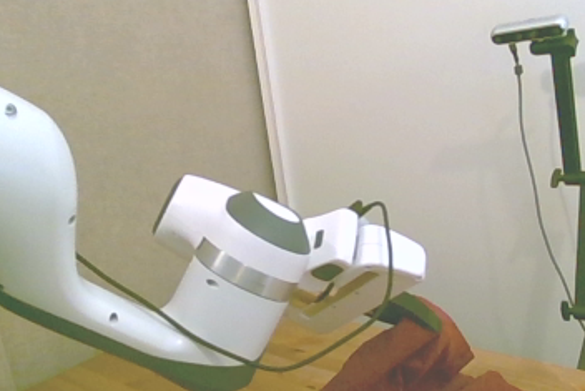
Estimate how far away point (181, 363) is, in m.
0.55
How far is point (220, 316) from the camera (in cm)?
54.5
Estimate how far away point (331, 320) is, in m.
0.76
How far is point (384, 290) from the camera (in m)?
0.69
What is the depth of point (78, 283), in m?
0.49
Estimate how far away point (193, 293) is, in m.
0.55
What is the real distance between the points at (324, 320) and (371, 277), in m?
0.12
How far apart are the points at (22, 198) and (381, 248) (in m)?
0.34
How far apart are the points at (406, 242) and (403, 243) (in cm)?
0.5
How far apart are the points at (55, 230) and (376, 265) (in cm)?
30.4
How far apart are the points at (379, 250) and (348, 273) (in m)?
0.04
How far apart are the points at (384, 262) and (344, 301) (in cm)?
10.4
